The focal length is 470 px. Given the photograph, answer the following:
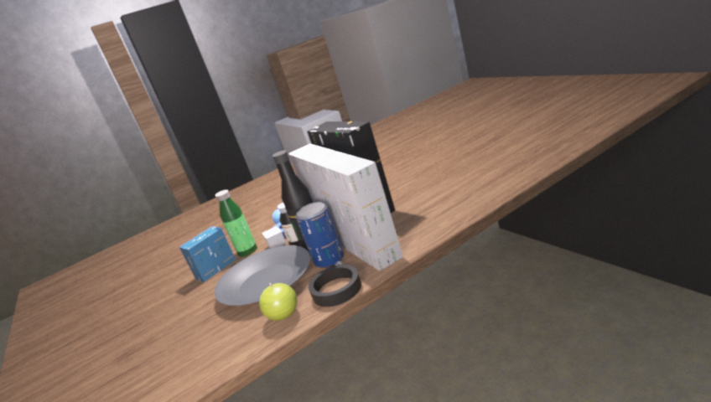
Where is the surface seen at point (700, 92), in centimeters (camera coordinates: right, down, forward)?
(98.6, -31.0, 135.3)

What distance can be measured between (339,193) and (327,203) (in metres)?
0.094

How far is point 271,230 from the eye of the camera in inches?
44.13

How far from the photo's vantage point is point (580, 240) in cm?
198.0

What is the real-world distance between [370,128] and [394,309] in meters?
1.210

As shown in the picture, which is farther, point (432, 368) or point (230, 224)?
point (432, 368)

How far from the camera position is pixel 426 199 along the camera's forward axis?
111.2 cm

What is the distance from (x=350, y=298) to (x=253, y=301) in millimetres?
202

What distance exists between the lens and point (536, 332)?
1.696 m

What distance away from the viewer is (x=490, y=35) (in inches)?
74.45

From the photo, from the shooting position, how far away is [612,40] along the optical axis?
4.905 ft

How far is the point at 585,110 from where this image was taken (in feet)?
4.340

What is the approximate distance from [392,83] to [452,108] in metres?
0.741

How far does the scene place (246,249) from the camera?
112.0cm

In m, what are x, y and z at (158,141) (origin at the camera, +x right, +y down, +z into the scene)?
(-1.086, -0.327, 2.616)

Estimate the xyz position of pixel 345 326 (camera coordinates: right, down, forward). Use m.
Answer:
(-0.042, 0.542, 2.047)

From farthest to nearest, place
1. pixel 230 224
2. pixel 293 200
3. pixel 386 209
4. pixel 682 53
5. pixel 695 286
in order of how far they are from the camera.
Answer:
pixel 695 286, pixel 682 53, pixel 230 224, pixel 293 200, pixel 386 209

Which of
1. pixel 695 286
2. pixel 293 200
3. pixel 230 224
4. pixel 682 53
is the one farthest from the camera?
pixel 695 286

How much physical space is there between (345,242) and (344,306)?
0.189 m

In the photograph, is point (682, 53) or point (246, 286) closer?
point (246, 286)

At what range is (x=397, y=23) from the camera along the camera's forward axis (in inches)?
92.84

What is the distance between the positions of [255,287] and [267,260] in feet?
0.303
